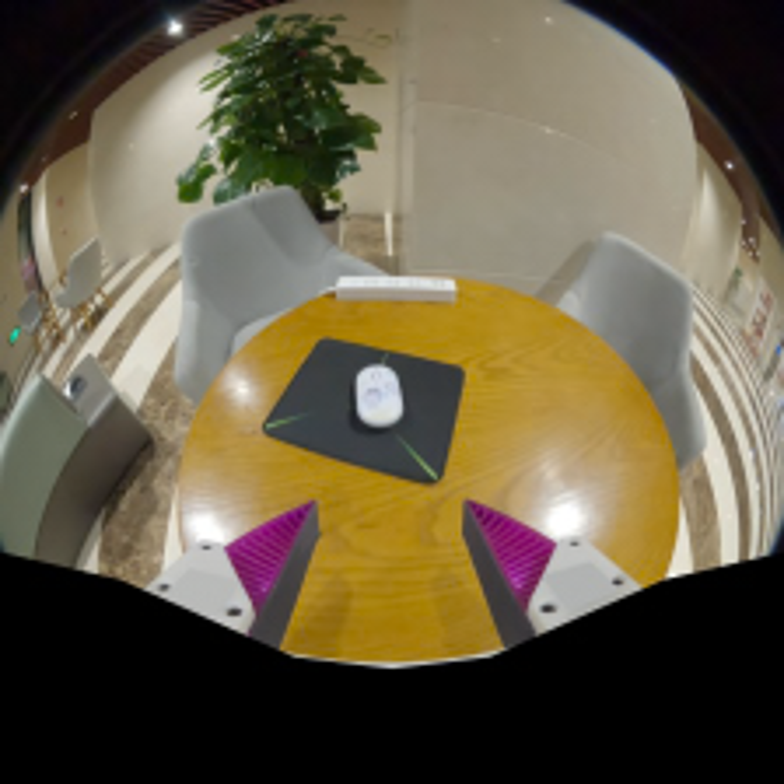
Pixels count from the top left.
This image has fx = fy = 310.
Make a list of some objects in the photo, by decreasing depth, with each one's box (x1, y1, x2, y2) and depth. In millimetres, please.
gray chair: [175, 186, 385, 402], 939 mm
white power strip: [336, 276, 458, 301], 574 mm
black mouse pad: [262, 340, 466, 483], 406 mm
white computer mouse: [357, 364, 402, 427], 393 mm

